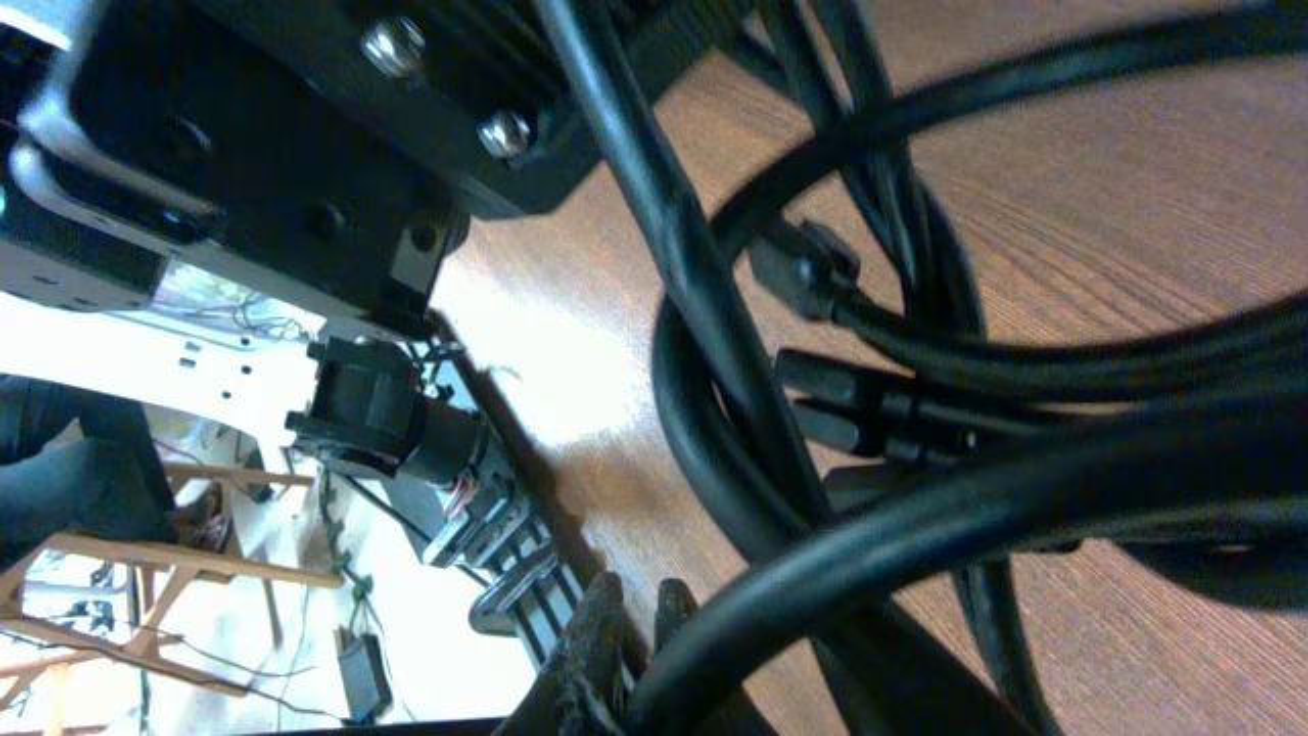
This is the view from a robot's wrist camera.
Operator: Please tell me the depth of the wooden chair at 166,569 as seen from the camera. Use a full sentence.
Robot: The distance between the lens and the wooden chair at 166,569 is 167.4 cm.
